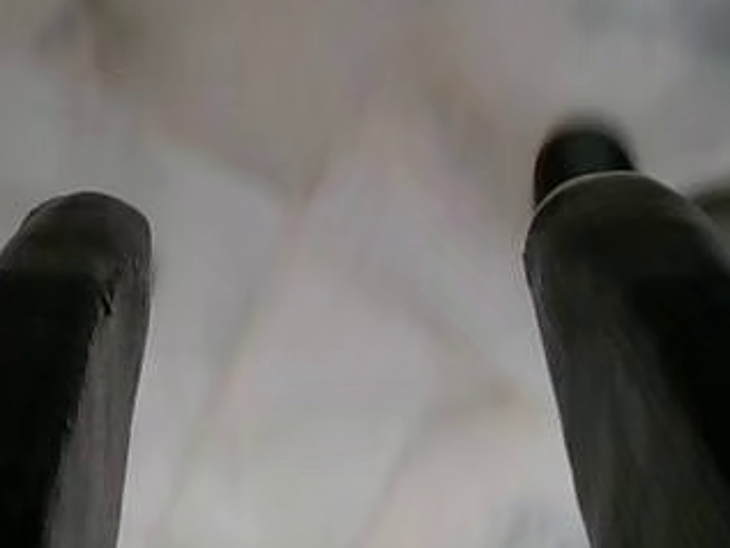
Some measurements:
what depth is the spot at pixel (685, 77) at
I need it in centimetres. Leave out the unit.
59.7

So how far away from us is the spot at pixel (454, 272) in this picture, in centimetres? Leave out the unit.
63.2

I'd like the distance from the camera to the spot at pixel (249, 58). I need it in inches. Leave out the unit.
23.9

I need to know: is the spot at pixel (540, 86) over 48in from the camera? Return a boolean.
false

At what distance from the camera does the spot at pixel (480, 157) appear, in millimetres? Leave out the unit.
614

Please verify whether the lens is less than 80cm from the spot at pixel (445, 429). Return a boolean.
true

